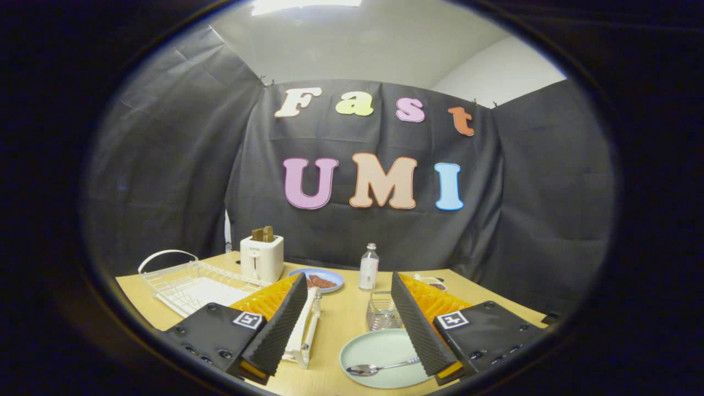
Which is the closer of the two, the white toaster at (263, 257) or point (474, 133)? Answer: the white toaster at (263, 257)
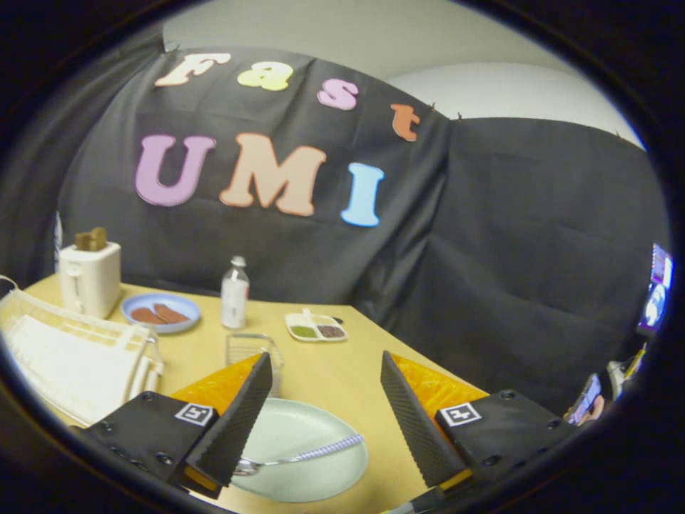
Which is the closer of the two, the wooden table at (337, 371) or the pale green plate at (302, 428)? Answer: the pale green plate
